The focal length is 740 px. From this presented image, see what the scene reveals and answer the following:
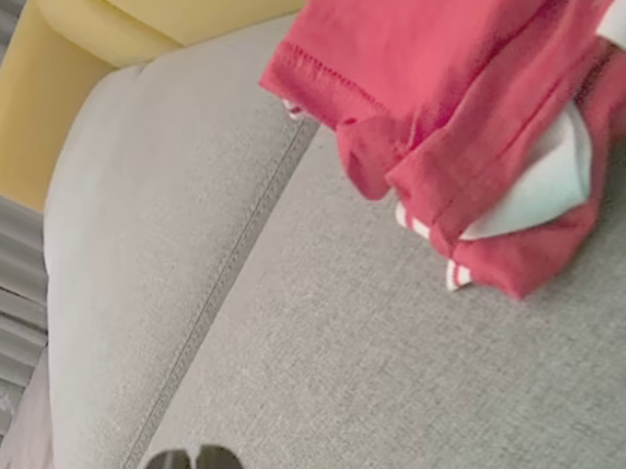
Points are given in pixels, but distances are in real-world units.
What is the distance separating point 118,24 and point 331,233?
1500 millimetres

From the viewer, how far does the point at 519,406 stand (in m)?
0.187

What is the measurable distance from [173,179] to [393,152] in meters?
0.550

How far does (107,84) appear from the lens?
221.7 centimetres

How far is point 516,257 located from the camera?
19.6 cm

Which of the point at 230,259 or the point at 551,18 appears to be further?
the point at 230,259

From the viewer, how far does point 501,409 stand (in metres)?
0.191

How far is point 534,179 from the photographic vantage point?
0.192 meters

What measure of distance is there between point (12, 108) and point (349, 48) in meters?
2.701

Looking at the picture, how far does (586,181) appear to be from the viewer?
0.614 feet

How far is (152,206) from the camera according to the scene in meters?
0.764

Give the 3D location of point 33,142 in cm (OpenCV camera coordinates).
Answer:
(-102.6, -34.9, 276.2)

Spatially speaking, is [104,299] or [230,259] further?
[104,299]

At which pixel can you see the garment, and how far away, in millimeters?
(500,8), 198 millimeters

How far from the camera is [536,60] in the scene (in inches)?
7.71

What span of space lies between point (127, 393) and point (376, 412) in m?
0.446

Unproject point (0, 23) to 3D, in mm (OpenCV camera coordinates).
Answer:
(-1416, -959, 3478)
